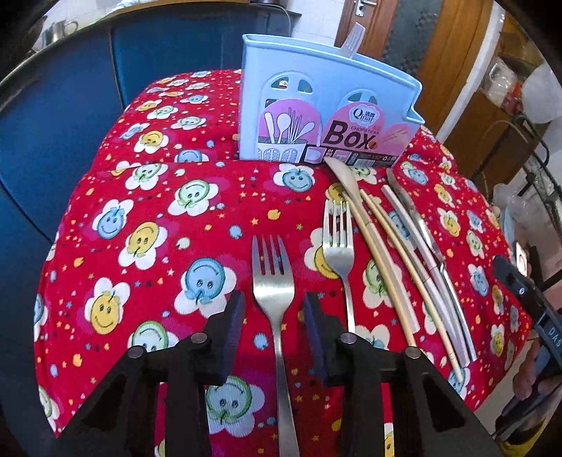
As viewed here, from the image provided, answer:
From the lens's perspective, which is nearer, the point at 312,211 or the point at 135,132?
the point at 312,211

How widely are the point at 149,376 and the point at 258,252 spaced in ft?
0.32

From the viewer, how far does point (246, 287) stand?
5.10 inches

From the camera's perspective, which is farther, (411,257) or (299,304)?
(411,257)

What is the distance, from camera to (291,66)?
0.11 metres

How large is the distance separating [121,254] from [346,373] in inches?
6.03

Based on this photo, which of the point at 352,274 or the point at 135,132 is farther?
the point at 135,132

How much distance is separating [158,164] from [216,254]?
113 millimetres

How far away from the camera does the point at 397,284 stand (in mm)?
132

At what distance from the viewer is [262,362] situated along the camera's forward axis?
107 millimetres

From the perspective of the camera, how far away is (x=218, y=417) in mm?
87

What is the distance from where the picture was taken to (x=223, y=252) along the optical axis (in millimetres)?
138

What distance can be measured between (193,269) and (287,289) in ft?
0.20

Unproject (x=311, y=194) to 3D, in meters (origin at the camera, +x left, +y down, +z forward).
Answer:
(-0.028, -0.037, 0.169)

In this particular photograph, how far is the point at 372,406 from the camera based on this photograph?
0.140ft

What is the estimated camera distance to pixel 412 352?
61 mm

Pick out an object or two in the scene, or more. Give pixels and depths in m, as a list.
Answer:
- bench (147, 197): 0.153 m

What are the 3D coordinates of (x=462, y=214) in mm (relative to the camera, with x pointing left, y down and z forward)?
(-234, -33, 196)
